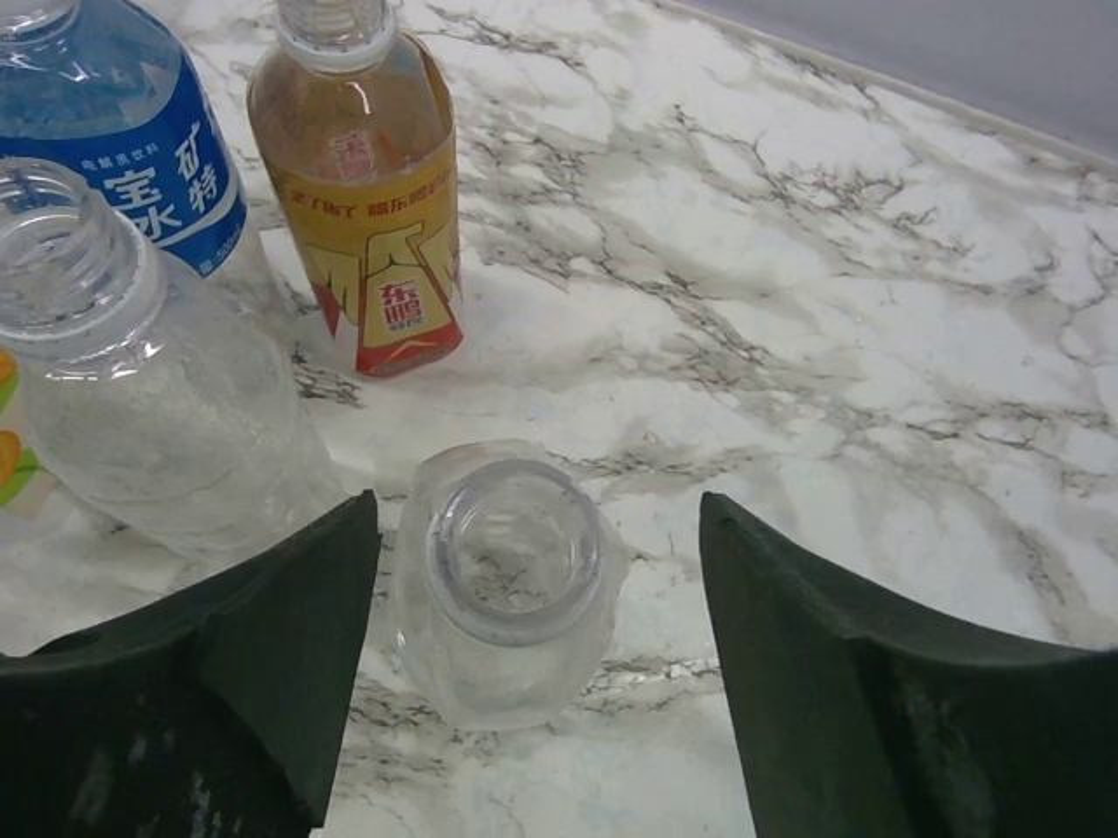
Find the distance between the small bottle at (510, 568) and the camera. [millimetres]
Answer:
309 millimetres
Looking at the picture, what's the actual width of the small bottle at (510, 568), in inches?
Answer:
3.9 inches
